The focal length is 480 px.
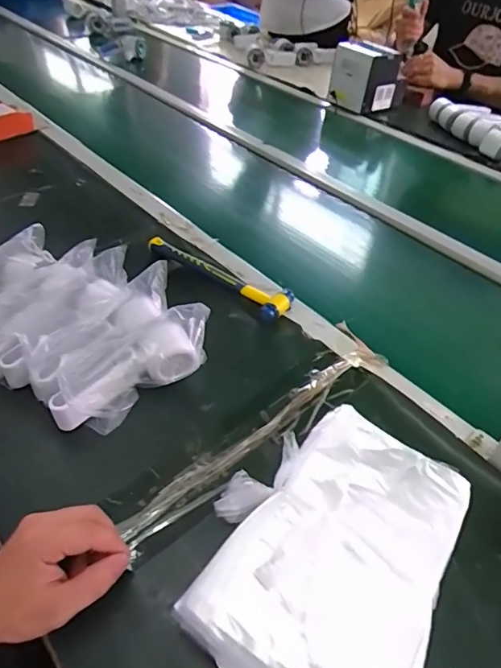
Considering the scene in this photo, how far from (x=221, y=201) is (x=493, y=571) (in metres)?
1.75

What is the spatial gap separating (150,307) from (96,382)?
0.11 m

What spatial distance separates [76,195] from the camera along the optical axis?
87.2 cm

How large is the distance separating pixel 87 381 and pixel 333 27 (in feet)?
5.70

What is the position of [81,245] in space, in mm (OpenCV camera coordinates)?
(-210, -111, 595)

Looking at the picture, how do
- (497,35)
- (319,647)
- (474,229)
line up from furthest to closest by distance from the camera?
(474,229) → (497,35) → (319,647)

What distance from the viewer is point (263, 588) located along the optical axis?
367mm

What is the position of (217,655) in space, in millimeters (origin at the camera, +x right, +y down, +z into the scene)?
(-23, 233, 356)

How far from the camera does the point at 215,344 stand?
607mm

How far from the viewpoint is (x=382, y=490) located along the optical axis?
0.42m

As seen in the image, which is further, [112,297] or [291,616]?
[112,297]

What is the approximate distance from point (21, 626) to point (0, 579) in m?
0.04

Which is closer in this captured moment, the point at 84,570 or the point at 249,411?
the point at 84,570

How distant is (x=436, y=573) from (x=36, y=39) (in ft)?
7.30

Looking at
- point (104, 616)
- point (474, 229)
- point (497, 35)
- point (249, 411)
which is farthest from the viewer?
point (474, 229)

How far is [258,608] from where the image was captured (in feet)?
1.18

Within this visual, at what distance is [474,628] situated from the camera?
0.39 meters

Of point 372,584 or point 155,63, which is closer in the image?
point 372,584

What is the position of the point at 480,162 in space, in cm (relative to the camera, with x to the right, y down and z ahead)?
(54.3, -40.6, 110.8)

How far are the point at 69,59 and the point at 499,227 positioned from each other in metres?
1.87

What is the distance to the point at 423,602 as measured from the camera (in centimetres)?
36.9

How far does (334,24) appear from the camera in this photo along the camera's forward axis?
1694mm

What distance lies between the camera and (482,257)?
0.85 meters
